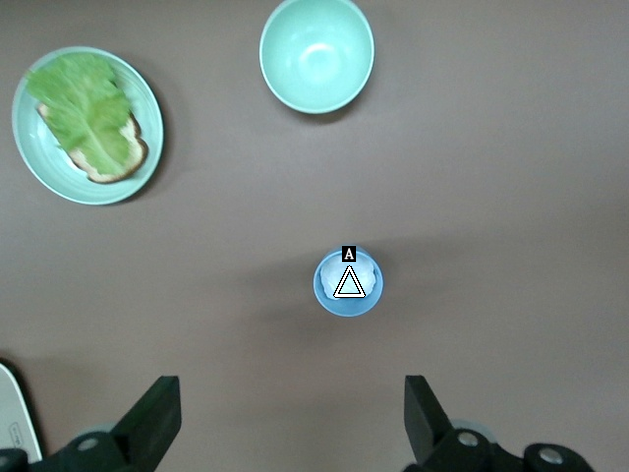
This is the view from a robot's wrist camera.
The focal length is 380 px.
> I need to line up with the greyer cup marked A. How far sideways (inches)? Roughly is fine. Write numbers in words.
Right two inches
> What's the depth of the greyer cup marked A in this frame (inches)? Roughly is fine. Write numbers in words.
Nineteen inches
